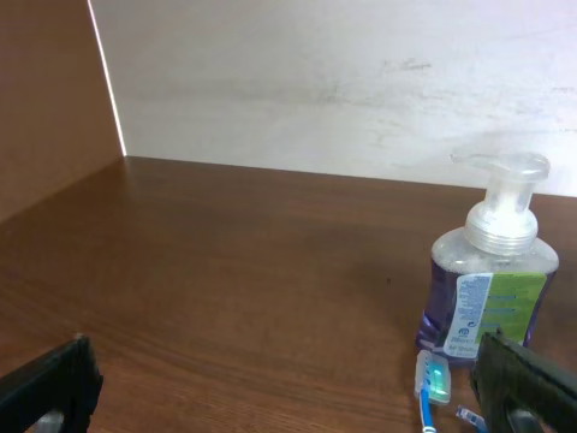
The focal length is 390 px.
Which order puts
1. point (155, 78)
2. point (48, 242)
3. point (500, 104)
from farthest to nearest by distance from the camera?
point (155, 78), point (500, 104), point (48, 242)

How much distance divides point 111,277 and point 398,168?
1.430ft

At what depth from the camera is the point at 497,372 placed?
3.35 inches

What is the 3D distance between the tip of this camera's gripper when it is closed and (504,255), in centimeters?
20.5

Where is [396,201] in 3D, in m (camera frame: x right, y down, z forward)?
(0.154, -0.021, 0.557)

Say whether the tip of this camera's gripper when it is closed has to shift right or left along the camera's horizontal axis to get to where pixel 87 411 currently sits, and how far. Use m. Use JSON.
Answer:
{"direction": "left", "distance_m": 0.046}

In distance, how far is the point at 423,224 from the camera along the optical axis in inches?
19.67

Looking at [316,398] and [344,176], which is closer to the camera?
[316,398]

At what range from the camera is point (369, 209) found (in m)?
0.538

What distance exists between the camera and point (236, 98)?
0.646m

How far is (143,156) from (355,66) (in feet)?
1.448

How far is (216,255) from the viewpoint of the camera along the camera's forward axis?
1.485 ft

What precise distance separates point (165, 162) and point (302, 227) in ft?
1.170

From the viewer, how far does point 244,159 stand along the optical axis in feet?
2.280

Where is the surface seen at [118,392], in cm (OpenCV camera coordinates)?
(-12.9, 13.4, 29.4)

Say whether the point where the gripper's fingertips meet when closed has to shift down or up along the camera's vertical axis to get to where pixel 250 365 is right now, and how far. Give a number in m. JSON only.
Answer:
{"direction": "down", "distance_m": 0.085}

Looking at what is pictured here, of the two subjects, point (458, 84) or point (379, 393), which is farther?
point (458, 84)

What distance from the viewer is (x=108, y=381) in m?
0.303

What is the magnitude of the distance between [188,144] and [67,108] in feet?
0.658

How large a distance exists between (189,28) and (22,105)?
27.2 cm

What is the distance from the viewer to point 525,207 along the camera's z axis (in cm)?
24.1

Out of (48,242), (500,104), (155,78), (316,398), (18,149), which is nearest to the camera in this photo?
(316,398)

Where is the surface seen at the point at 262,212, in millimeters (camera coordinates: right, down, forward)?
(-36, -6, 542)

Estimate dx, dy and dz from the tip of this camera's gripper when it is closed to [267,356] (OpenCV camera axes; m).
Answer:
(-0.017, 0.081, 0.225)

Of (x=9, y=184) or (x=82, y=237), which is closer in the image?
(x=82, y=237)

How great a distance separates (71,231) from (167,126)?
11.03 inches

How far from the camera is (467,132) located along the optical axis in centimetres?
55.7
